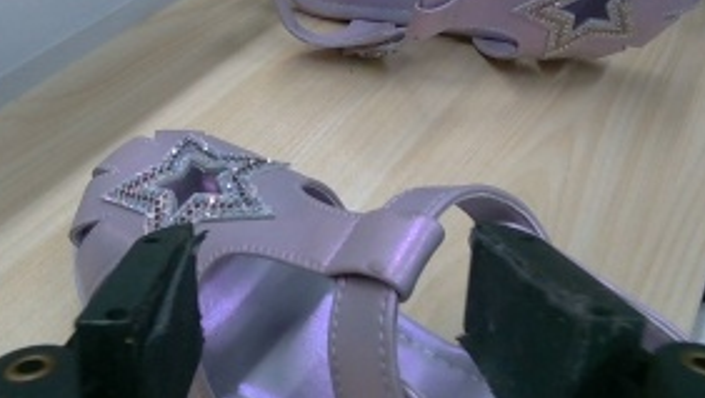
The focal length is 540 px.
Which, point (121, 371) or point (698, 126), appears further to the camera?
point (698, 126)

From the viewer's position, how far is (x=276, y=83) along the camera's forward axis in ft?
0.79

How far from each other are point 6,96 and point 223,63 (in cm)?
9.5

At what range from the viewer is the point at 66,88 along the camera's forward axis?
22.7 cm

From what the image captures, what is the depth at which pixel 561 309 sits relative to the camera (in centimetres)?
7.6

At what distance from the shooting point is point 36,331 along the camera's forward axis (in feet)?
0.51

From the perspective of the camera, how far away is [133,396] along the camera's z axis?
0.213 ft

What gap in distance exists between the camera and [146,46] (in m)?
0.25

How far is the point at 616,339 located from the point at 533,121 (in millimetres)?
180

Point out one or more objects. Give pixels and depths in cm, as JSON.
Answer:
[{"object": "crossing straps", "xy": [363, 251], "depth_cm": 10.6}]

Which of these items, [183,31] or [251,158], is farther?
[183,31]

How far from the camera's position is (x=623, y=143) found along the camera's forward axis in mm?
234

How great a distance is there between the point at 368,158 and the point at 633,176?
102 millimetres

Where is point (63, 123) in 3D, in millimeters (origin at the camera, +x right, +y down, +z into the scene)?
(-119, -31, 214)

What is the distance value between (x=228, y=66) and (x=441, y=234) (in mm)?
174

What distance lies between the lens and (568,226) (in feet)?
0.67

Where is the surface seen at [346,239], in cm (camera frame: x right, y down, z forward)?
(-0.2, 0.8, 11.2)

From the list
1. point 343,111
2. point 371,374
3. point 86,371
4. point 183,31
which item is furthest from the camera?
point 183,31
